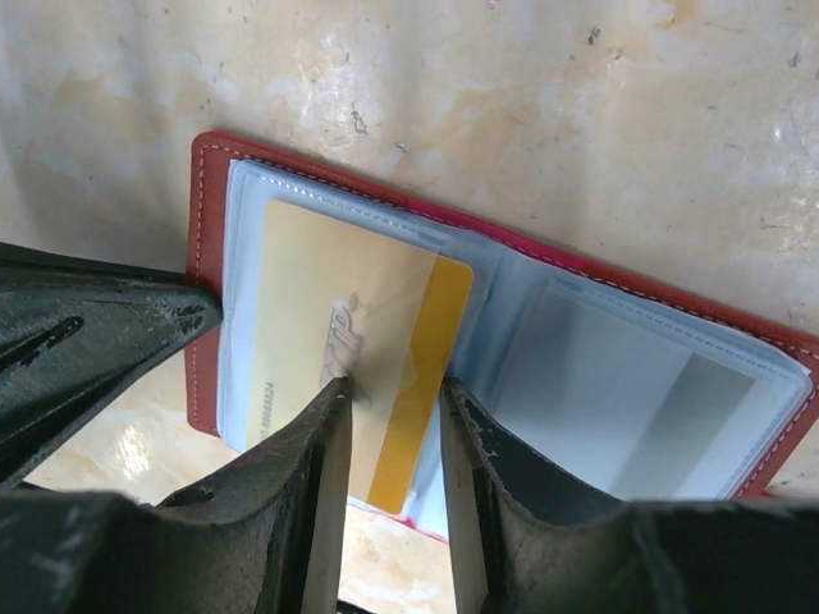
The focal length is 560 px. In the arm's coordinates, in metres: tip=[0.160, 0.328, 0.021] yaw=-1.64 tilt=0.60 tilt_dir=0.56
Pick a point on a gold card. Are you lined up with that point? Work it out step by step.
Gold card: pixel (364, 294)
Going straight down, the gripper lands at: (396, 386)
Offset right in the image ≈ -0.008 m
Offset up in the image ≈ 0.027 m
Image right, in the arm's axes = (cos(yaw), sin(yaw)) = (cos(-1.64), sin(-1.64)) = (-0.069, -0.998)
Image up, in the arm's axes = (-sin(yaw), cos(yaw)) = (0.998, -0.069)
Move = offset right × image right + offset up × image up = -0.008 × (-0.069, -0.998) + 0.027 × (0.998, -0.069) = (0.027, 0.006) m
Target = tip + move = (0.160, 0.328) + (0.027, 0.006) = (0.187, 0.334) m
Length of the move = √(0.027² + 0.006²) = 0.028 m
Lined up (within 0.02 m)? 0.028 ≥ 0.02, so no
